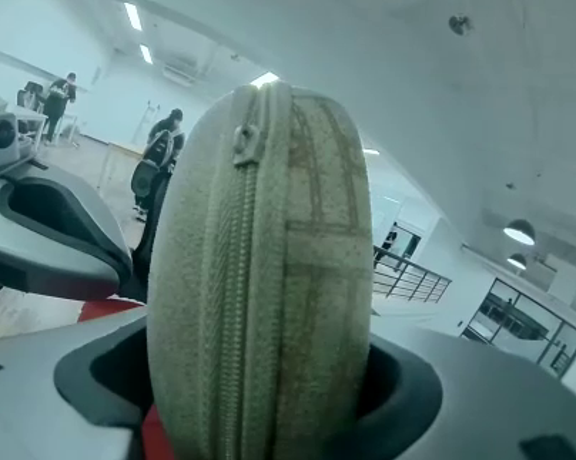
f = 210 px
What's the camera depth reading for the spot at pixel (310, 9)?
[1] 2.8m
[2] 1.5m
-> 2
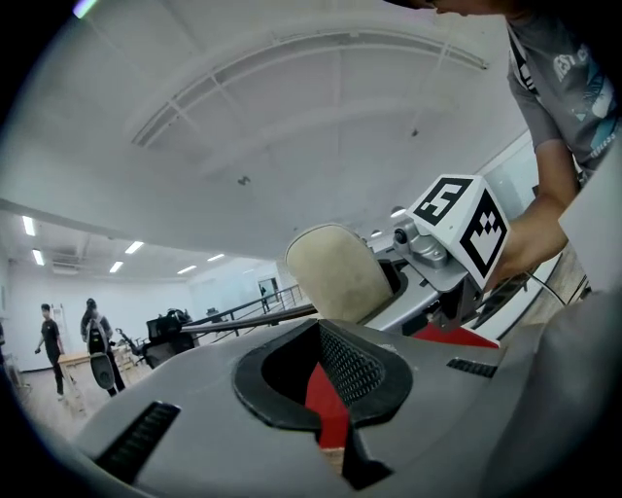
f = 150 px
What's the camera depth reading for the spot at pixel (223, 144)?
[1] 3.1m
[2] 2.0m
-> 2
